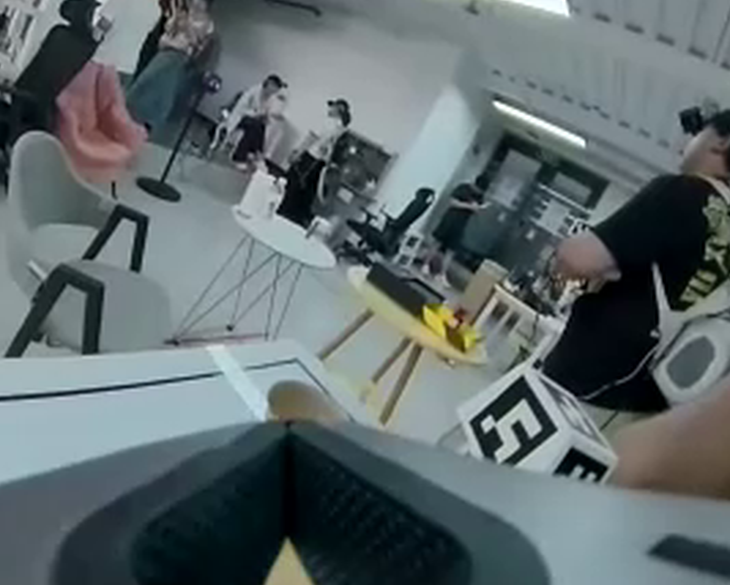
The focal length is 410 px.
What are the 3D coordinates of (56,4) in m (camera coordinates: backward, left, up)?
(-1.797, 1.975, 1.861)

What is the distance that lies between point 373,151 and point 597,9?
273.9 centimetres

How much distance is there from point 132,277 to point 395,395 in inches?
40.33

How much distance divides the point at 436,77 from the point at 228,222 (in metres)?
2.866

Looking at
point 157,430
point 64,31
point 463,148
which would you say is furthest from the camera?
point 463,148

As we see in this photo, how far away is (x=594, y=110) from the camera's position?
13.966 feet

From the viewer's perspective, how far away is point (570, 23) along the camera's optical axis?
9.005ft

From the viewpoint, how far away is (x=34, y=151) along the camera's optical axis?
75.5 cm

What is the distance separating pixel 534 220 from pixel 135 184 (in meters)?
4.453

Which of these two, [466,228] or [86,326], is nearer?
[86,326]

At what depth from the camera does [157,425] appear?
0.393 m

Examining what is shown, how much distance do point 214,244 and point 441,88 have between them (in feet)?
10.243

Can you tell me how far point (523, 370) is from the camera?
284 mm

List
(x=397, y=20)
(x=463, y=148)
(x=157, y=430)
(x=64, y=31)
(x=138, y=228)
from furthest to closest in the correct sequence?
(x=463, y=148)
(x=397, y=20)
(x=64, y=31)
(x=138, y=228)
(x=157, y=430)

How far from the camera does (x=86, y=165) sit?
1.964 m

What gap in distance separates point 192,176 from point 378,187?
2.082m

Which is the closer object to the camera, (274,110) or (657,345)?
(657,345)

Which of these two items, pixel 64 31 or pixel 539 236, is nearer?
pixel 64 31

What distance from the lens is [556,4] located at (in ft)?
6.755

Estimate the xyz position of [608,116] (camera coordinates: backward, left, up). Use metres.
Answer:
(-4.206, -2.816, 1.861)

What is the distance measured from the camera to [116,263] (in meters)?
1.914

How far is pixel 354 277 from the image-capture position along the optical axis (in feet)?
5.116

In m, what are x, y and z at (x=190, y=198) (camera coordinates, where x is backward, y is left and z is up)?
(-3.396, 1.557, 0.828)
